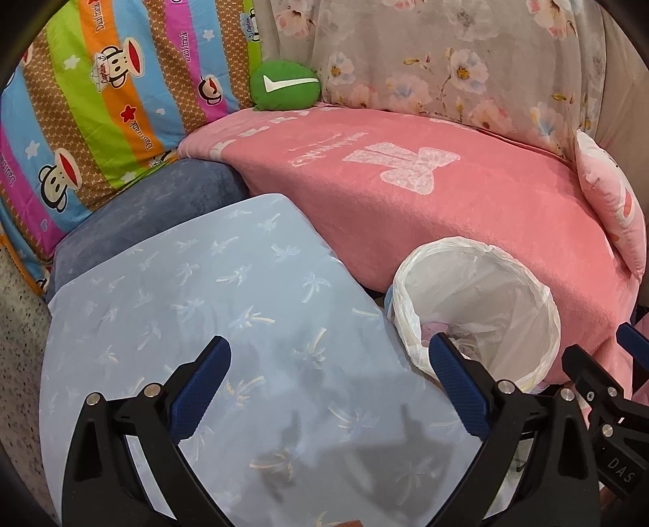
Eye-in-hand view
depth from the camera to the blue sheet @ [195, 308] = 31 cm
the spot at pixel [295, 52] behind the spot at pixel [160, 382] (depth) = 68 cm
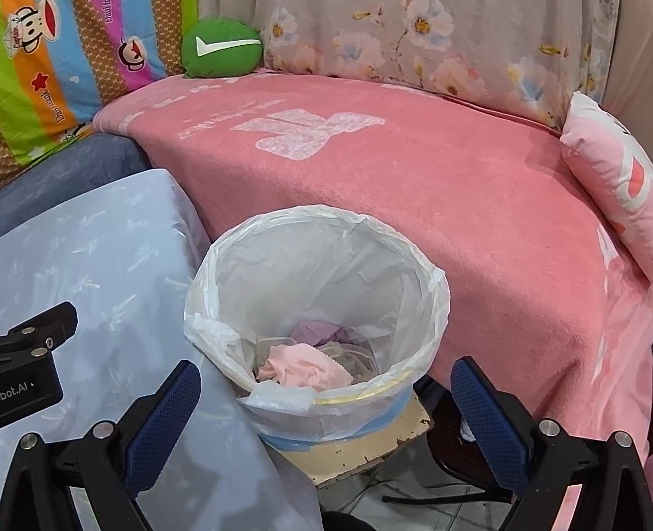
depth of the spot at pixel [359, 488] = 74 cm
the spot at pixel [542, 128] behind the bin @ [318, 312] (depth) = 17 cm
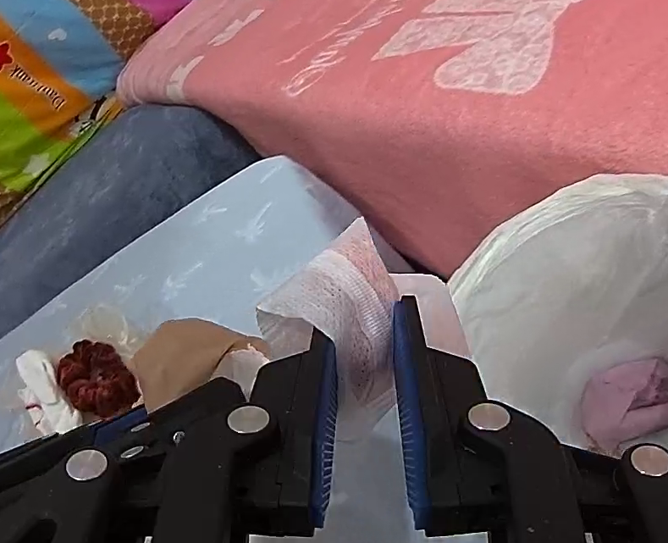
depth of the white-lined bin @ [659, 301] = 36 cm
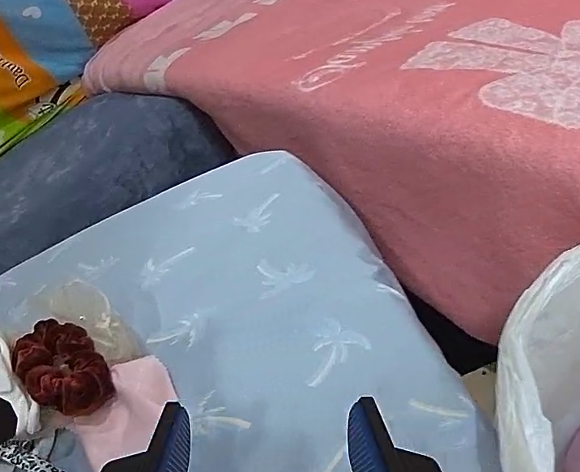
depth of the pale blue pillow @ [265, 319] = 35 cm
